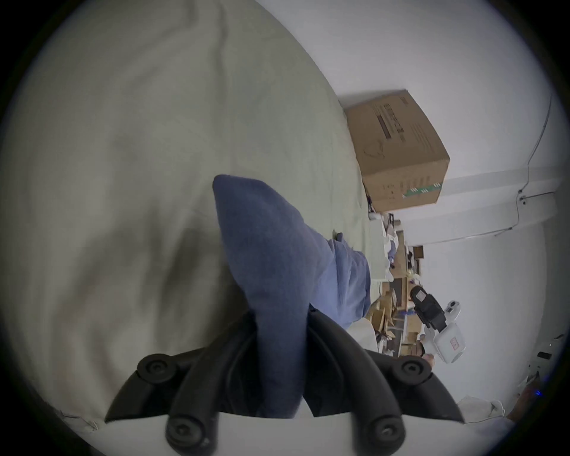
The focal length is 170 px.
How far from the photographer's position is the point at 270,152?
0.607 ft

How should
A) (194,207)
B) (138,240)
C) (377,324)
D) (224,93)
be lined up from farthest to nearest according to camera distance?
1. (377,324)
2. (224,93)
3. (194,207)
4. (138,240)

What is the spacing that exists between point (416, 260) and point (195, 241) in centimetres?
340.6

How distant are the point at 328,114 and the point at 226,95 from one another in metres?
0.468

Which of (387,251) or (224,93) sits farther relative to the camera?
(387,251)

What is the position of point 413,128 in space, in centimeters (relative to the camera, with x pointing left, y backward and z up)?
(-69.7, -63.3, 54.5)

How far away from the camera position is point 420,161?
0.595m

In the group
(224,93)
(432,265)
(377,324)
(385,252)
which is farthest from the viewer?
(432,265)

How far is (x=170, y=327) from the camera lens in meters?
0.078

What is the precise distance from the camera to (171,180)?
0.092 meters

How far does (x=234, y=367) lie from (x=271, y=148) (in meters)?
0.204

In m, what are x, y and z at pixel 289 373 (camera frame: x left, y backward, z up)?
(-0.002, -0.061, -0.069)

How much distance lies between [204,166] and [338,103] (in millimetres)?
1079

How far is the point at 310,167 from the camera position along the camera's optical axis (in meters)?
0.270

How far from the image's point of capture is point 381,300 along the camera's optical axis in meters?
1.440

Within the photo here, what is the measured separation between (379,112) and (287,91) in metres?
0.910

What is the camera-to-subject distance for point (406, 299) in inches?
74.62

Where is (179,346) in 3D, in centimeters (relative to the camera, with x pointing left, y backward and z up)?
(6.9, -7.9, -7.7)

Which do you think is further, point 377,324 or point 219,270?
point 377,324

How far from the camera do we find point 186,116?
10.0 centimetres

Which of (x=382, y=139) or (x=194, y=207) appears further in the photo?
(x=382, y=139)

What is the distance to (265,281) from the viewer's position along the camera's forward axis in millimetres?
75

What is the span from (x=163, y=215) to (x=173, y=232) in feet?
0.041
